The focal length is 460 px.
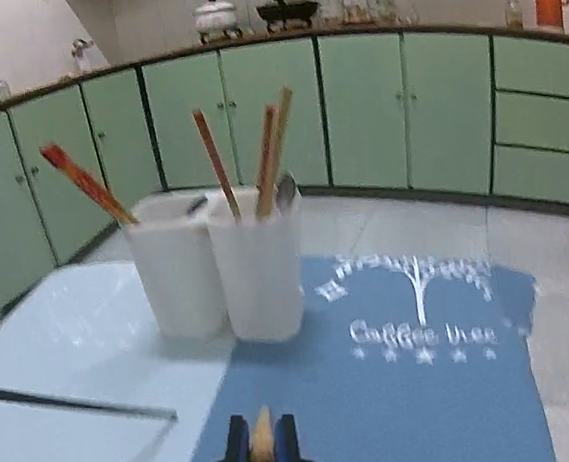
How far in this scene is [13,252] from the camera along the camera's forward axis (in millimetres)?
1540

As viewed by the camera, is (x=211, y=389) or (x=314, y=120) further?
(x=314, y=120)

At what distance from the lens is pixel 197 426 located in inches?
12.57

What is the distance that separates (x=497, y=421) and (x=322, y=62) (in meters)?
1.839

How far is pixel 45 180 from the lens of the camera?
5.512ft

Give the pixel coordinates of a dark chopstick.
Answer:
(49, 399)

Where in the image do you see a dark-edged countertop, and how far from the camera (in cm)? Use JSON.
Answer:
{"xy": [334, 31], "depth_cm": 182.4}

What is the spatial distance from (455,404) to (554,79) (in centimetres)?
174.7

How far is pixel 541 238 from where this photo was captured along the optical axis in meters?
1.596

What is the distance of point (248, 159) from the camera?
224.7 cm

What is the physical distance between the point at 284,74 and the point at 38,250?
4.194 feet

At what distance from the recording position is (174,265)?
15.17 inches

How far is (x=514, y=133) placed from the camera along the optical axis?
5.652ft

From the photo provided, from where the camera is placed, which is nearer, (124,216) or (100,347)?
(124,216)

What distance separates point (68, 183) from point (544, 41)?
6.625ft

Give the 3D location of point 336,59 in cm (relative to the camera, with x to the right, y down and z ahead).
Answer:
(22.2, -74.0, 188.0)

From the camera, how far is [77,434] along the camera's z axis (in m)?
0.318

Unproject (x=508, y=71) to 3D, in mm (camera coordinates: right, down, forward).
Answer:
(888, -676, 1625)

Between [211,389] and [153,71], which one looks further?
[153,71]
